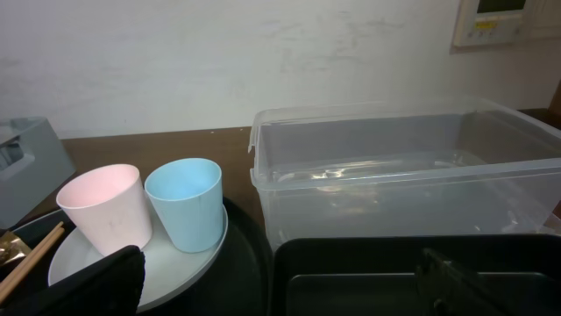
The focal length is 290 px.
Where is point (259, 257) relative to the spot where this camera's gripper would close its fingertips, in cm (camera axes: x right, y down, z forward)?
(-2.0, 7.2, 20.7)

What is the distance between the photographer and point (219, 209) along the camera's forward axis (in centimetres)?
28.5

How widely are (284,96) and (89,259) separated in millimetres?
436

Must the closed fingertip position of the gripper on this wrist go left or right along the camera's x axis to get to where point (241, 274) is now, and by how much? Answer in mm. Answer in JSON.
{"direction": "left", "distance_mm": 37}

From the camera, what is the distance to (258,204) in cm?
38.6

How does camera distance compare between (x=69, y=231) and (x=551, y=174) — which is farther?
(x=69, y=231)

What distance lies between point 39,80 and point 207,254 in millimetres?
568

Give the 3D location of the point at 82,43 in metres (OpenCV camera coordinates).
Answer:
(-0.380, -0.221, 0.548)

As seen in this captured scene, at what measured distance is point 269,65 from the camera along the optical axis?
56.7cm

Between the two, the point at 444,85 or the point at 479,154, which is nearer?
the point at 479,154

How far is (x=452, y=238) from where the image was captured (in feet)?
0.866

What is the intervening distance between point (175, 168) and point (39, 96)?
517mm

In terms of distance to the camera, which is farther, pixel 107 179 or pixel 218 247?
pixel 107 179

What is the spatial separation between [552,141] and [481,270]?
0.538ft

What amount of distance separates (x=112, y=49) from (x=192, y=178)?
404 mm

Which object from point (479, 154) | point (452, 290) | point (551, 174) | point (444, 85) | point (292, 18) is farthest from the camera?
point (444, 85)

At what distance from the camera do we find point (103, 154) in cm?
56.8

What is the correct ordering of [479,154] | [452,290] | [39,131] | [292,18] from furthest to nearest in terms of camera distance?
[292,18]
[39,131]
[479,154]
[452,290]

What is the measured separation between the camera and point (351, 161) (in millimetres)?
452

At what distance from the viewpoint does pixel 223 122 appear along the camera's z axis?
0.629 meters

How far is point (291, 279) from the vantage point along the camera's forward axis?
280mm

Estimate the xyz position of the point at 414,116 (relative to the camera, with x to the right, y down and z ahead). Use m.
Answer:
(0.197, -0.059, 0.411)

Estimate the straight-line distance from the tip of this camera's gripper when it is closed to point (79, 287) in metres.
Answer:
0.055

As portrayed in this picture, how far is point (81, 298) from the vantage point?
66 millimetres

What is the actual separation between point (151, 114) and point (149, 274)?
1.363 feet

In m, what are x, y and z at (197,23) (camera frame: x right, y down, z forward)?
(-0.150, -0.250, 0.529)

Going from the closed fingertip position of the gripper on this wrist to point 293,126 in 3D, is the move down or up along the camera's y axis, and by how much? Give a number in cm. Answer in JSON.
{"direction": "up", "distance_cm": 7.8}
